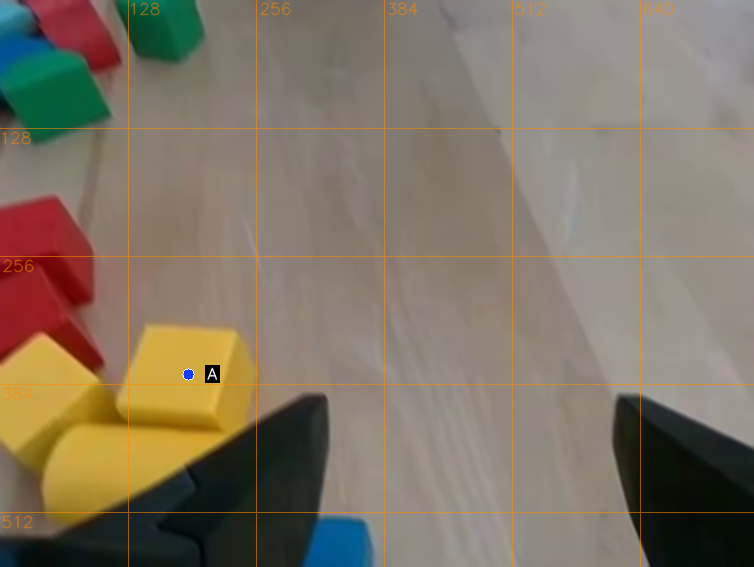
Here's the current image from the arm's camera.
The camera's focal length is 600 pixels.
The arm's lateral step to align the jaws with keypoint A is 7.9 centimeters left.
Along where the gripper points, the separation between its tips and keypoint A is 6.5 centimeters.
